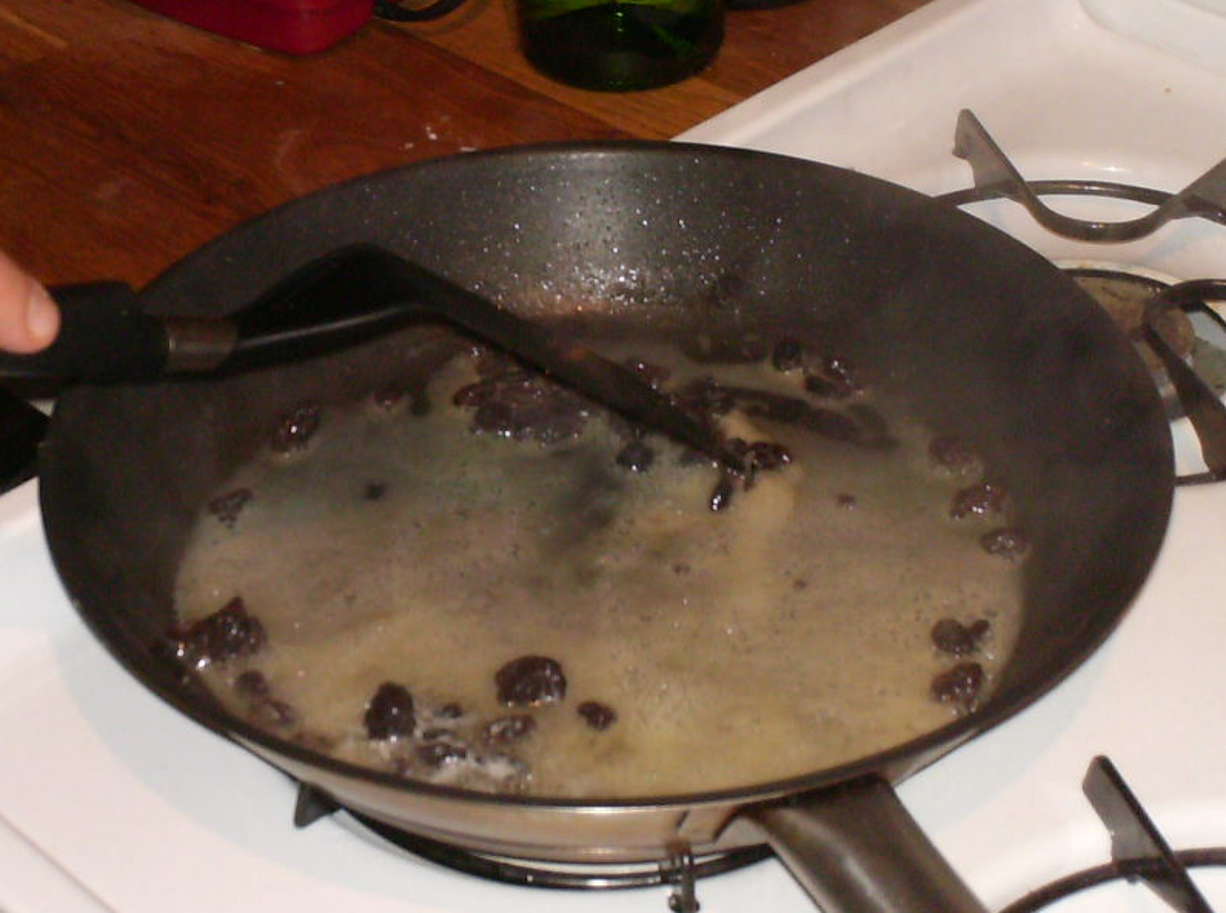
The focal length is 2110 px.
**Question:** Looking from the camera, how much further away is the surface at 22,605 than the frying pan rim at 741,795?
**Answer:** I'd say 13.7 centimeters.

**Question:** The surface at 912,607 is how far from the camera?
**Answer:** Maybe 65.8 centimeters.

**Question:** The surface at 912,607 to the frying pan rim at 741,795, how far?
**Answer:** Somewhere around 16.4 centimeters.

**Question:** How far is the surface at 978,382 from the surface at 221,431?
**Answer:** That's roughly 25.7 centimeters.

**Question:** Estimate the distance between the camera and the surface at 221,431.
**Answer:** Looks like 70.5 centimeters.

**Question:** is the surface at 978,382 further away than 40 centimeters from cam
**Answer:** Yes

